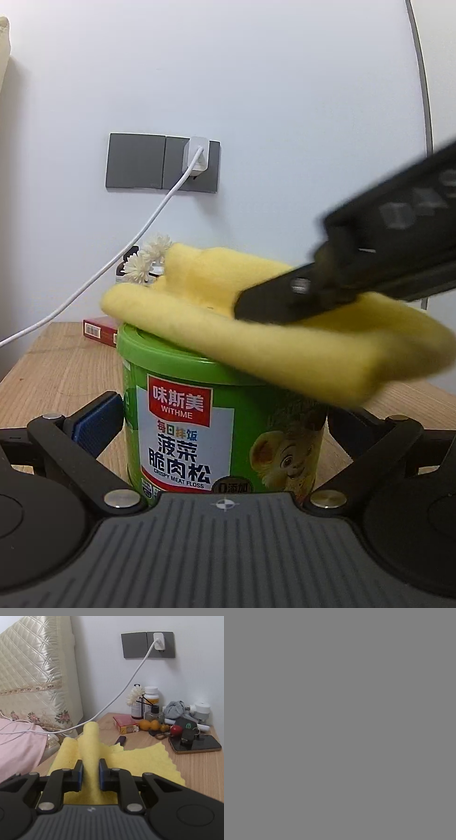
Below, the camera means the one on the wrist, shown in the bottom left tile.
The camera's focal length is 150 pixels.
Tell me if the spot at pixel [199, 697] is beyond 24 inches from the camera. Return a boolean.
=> False
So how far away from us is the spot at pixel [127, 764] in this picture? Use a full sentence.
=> The camera is separated from the spot at pixel [127, 764] by 6.2 inches.
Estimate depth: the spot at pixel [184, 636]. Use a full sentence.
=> From where the picture was taken, the spot at pixel [184, 636] is about 13.6 inches away.
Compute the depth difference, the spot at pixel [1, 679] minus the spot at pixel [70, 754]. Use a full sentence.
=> The distance from the camera to the spot at pixel [1, 679] minus the distance to the spot at pixel [70, 754] comes out to 17.0 inches.
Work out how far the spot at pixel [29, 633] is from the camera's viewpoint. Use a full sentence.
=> In camera coordinates, the spot at pixel [29, 633] has a depth of 16.1 inches.
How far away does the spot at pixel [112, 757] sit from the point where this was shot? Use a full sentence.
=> Relative to the camera, the spot at pixel [112, 757] sits at a depth of 6.4 inches.
